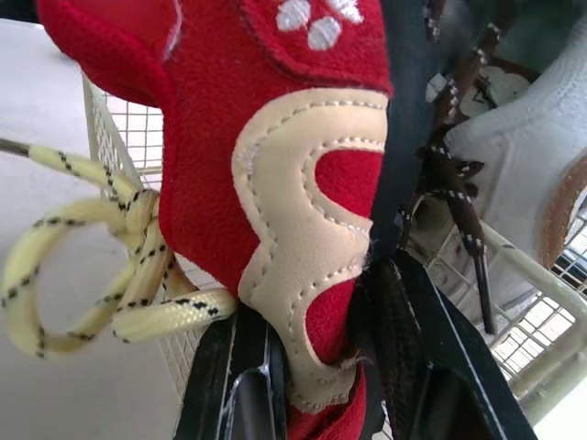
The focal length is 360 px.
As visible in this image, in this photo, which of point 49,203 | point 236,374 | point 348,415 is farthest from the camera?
point 49,203

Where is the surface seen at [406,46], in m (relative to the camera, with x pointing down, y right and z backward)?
(-0.033, 0.021, -0.066)

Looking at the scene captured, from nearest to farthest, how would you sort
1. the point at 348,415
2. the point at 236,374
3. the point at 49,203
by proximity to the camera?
the point at 236,374
the point at 348,415
the point at 49,203

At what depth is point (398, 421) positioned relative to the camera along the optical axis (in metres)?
0.066

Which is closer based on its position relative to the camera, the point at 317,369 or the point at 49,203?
the point at 317,369

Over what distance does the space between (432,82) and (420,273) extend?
0.042 meters

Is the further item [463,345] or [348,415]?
[348,415]

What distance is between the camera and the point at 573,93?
88 millimetres

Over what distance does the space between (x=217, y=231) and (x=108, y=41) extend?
0.040m

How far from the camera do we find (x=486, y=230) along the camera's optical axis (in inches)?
3.67

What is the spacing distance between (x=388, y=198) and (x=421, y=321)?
0.083 ft

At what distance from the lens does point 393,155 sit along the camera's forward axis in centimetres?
7.2

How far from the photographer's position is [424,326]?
2.40 inches

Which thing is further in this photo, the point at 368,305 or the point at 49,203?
the point at 49,203

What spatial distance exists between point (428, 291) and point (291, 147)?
3.7 centimetres

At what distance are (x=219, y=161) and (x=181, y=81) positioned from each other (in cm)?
1.6

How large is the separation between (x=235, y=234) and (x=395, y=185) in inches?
1.36

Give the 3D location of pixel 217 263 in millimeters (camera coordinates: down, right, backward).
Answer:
(8, -15, -69)

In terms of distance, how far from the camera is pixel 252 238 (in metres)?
0.065

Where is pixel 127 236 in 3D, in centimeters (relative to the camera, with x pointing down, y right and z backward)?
(0.3, -3.8, -8.1)

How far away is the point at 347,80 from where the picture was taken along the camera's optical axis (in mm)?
59

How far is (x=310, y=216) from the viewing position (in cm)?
6.2

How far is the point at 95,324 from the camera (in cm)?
7.8
